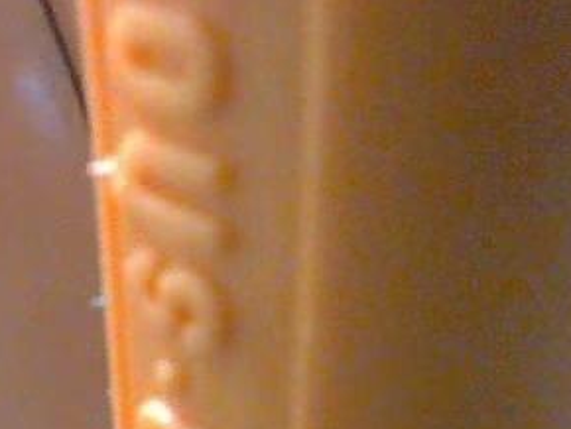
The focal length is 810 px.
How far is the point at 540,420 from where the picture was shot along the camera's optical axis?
4.9cm

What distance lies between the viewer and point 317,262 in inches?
1.86

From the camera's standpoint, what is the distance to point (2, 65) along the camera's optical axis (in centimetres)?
53.7

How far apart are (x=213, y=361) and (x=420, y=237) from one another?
0.055ft

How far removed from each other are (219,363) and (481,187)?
0.82 inches

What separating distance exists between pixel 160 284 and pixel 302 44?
2.0cm

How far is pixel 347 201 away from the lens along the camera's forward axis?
4.5 centimetres

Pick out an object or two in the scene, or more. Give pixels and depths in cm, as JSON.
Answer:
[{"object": "orange cap", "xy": [373, 292], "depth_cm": 4.7}]

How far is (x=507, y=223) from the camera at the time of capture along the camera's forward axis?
0.045 metres

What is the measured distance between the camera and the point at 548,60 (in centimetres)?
4.1

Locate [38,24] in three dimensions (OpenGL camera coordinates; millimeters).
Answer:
(-165, 126, -537)

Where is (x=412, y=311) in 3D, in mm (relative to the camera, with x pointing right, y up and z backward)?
(7, -6, -47)

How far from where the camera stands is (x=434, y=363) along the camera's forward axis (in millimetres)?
48

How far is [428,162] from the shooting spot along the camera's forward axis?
1.73 inches
